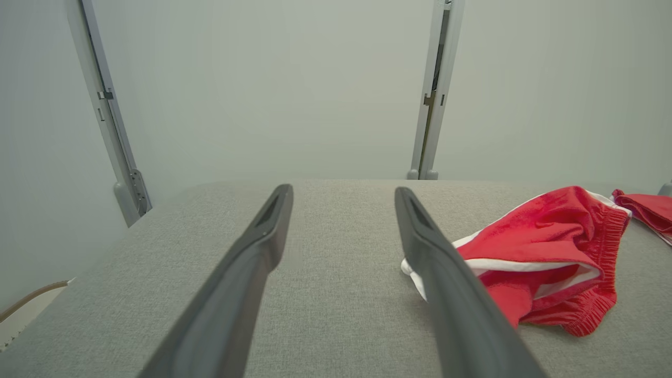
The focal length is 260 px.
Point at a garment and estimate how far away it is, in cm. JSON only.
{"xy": [539, 256], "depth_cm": 22.0}
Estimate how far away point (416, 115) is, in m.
0.854
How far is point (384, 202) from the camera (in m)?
0.437
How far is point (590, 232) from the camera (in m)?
0.278
